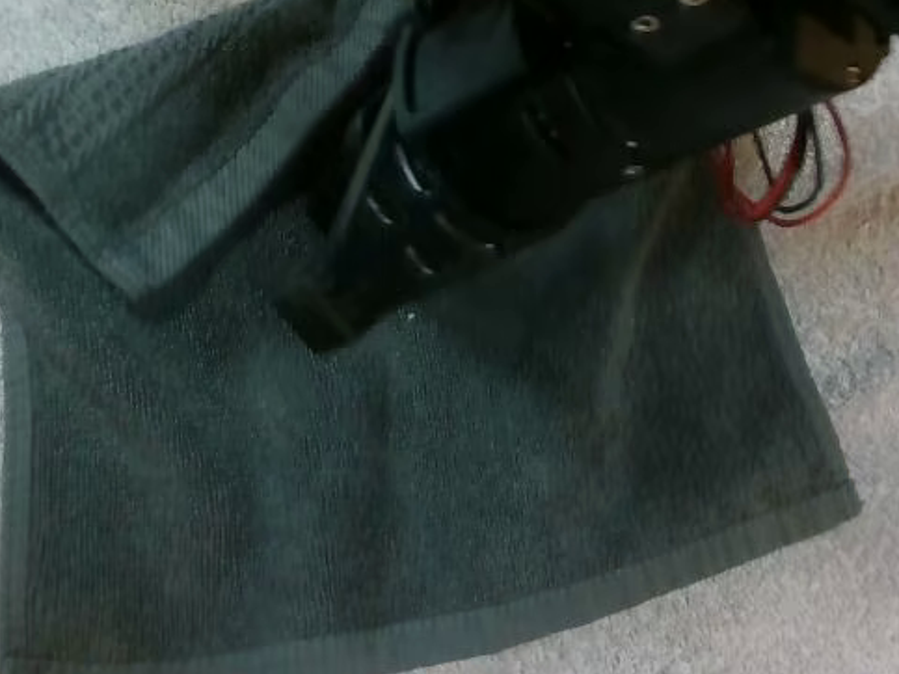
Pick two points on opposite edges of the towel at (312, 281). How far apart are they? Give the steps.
Real size ≈ 20.7 cm
Opposite edges: (216, 16), (450, 660)
Apparent size = √((450 − 216)² + (660 − 16)²) = 685 px
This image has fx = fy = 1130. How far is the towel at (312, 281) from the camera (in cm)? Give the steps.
Distance = focal length × real size / apparent size = 1130 × 20.7 / 685 = 34.1 cm
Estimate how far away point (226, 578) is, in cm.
33.4
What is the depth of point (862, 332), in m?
0.397
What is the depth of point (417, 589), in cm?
34.5
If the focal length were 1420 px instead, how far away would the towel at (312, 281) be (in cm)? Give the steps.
Distance = focal length × real size / apparent size = 1420 × 20.7 / 685 = 42.9 cm
